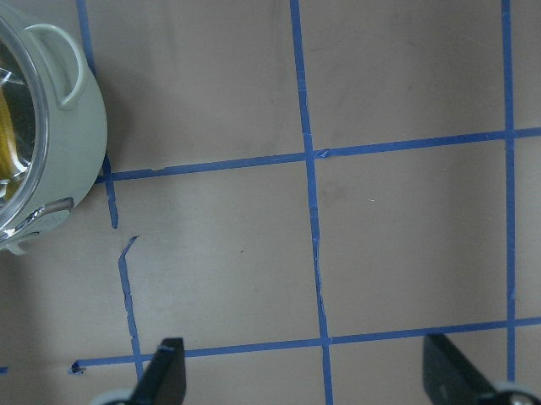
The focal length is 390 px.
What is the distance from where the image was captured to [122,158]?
0.457 m

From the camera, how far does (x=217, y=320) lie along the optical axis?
48.6 cm

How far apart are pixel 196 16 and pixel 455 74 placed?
0.965 feet

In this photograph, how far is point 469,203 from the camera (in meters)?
0.459

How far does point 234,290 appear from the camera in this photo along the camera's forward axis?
1.574 ft

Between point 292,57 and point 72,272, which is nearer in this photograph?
point 292,57

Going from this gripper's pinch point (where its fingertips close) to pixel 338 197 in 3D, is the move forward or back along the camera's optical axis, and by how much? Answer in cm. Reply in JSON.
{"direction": "forward", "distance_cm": 29.8}

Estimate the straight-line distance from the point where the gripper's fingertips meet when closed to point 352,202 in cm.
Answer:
31.5

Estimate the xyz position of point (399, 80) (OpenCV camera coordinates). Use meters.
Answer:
(0.143, -0.138, 0.439)

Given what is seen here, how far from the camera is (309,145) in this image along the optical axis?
1.479ft

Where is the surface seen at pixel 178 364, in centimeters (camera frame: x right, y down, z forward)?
(-3.3, 5.6, 13.8)

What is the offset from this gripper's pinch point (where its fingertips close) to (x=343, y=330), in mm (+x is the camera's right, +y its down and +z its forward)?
(77, 99, 325)

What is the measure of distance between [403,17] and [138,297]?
1.469ft

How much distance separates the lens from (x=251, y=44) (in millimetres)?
436

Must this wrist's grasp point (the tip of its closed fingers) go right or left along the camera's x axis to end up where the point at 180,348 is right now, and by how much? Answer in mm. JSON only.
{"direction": "left", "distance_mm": 45}

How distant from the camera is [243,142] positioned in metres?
0.452

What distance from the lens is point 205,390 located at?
0.501 metres

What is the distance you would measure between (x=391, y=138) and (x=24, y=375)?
21.41 inches

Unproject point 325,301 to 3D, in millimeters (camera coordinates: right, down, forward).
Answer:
(66, 120, 479)

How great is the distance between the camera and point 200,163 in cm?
45.7

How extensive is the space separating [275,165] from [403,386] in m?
0.322

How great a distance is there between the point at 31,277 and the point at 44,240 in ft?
0.164

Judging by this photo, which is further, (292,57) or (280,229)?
(280,229)

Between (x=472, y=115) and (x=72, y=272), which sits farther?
(x=72, y=272)

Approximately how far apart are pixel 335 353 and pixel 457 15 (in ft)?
1.368
